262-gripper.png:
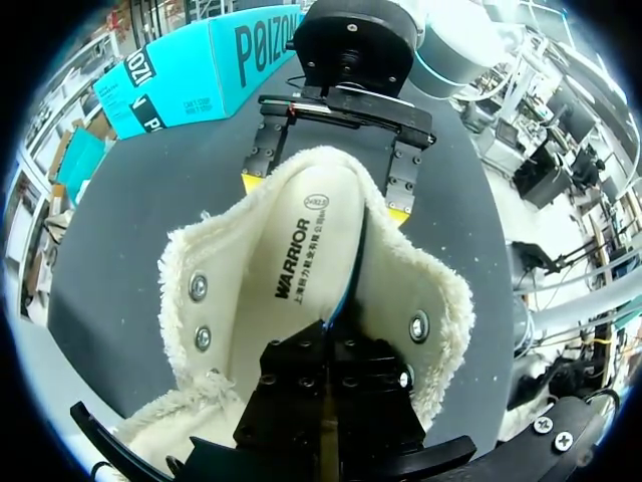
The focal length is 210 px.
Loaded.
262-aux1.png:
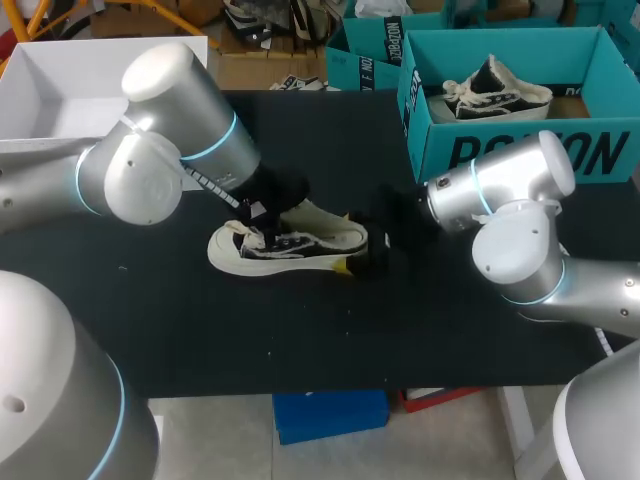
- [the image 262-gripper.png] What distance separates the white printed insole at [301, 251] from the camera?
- 12.7 centimeters
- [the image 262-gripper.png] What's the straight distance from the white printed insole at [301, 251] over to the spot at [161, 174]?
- 21.5 centimeters
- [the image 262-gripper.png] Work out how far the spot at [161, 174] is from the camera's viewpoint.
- 18.9 centimeters
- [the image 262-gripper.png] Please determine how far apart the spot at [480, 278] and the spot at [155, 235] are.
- 32.6 centimeters
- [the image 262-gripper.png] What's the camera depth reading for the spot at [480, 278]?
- 17.0 centimeters
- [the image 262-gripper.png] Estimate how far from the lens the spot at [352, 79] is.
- 11.5 centimeters
